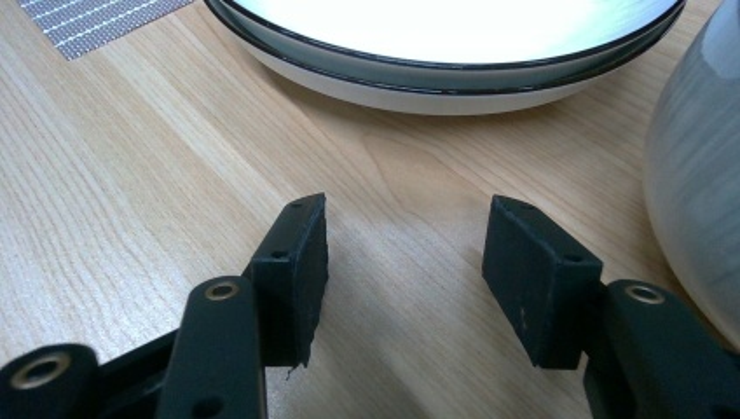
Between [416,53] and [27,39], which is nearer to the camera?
[416,53]

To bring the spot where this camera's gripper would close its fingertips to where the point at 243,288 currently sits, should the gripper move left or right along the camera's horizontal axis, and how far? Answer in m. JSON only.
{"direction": "left", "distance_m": 0.030}

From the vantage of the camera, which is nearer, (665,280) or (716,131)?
(716,131)

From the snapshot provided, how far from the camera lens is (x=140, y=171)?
0.126 m

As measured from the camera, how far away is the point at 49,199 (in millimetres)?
121

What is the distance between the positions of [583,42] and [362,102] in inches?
3.23

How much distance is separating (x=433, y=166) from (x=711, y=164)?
7.2 centimetres

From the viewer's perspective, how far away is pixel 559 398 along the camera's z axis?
3.61 inches

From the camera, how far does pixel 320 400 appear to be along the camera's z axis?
3.62 inches

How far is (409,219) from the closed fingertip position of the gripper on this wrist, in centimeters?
0.7

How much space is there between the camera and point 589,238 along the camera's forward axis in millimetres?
113

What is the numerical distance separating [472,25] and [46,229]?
0.163 m

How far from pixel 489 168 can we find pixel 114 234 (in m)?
0.120

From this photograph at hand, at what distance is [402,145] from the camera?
0.132 meters

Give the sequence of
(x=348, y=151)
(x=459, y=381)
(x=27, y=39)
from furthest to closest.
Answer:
(x=27, y=39), (x=348, y=151), (x=459, y=381)

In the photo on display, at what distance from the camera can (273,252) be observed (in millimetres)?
69

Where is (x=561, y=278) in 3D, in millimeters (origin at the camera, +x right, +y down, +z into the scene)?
(33, 12, 66)

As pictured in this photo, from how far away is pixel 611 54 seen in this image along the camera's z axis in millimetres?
100

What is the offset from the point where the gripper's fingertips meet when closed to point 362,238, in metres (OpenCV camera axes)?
(-0.011, 0.002, 0.001)

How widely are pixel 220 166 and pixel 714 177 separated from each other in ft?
0.415

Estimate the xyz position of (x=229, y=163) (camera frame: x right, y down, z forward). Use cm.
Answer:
(-4.7, -1.5, 12.8)

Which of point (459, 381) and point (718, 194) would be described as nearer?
point (718, 194)

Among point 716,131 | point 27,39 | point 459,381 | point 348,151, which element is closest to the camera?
point 716,131

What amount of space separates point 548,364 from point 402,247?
5.1 centimetres

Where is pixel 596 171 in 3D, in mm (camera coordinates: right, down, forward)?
(76, -12, 126)

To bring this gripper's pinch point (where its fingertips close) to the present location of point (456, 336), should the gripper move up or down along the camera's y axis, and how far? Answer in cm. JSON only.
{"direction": "down", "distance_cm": 2.7}

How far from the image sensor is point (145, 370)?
61 mm
